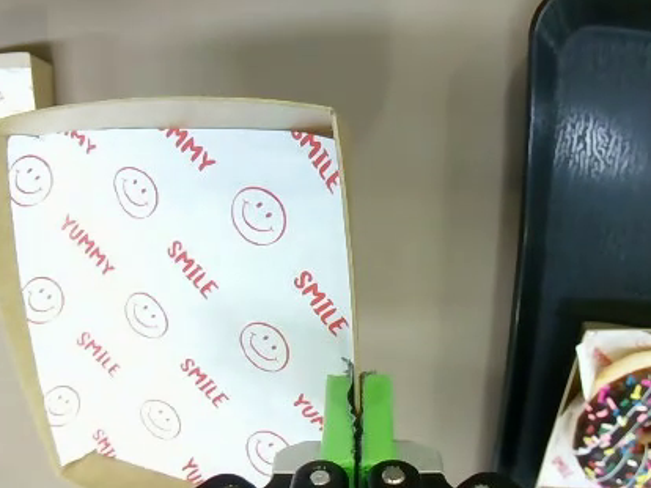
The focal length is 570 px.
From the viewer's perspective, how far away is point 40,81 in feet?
1.001

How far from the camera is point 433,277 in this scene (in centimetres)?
31.1

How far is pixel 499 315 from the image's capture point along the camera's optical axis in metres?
0.310

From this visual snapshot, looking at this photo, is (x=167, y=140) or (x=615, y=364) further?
(x=615, y=364)

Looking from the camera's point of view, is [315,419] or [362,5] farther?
[362,5]

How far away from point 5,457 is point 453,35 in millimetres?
502

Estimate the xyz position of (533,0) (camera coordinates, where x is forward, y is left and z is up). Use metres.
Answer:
(0.254, -0.103, 0.122)

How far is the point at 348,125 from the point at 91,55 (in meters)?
0.160

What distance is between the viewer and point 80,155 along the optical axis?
15.5 cm

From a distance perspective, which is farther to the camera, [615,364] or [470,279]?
[470,279]

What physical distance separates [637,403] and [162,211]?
0.821ft

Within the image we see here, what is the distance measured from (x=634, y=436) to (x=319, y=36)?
0.271m

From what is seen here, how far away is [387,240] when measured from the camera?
0.309 meters

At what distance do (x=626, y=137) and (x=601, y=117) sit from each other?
0.058ft

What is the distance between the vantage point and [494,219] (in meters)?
0.293

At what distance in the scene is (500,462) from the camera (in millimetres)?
324

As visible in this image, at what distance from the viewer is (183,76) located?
0.991 ft

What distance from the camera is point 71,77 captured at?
12.43 inches

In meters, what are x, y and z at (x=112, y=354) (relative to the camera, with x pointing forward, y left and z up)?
(0.173, 0.069, -0.035)

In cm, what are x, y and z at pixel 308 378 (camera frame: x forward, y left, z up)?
(16.2, 0.5, -3.9)

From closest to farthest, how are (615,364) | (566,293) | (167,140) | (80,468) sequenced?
(167,140)
(80,468)
(615,364)
(566,293)

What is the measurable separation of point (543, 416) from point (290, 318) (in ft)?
0.759

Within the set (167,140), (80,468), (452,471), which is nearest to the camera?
(167,140)
